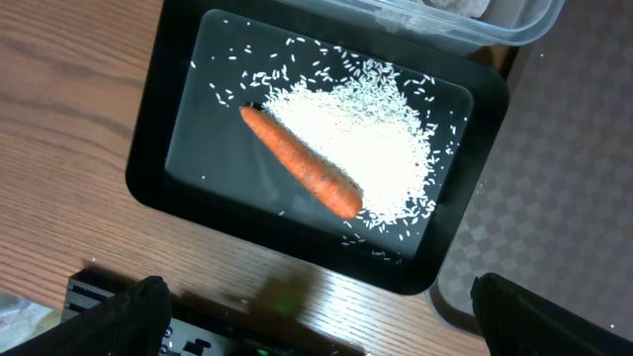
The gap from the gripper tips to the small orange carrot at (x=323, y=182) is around 6.9 inches.
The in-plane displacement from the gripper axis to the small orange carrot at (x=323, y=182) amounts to 0.2 inches right and 1.9 inches down.
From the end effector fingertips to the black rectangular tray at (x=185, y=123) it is 9.8 inches.
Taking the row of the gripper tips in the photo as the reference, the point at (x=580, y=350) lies below it.
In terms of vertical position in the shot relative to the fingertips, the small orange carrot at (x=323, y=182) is further up.
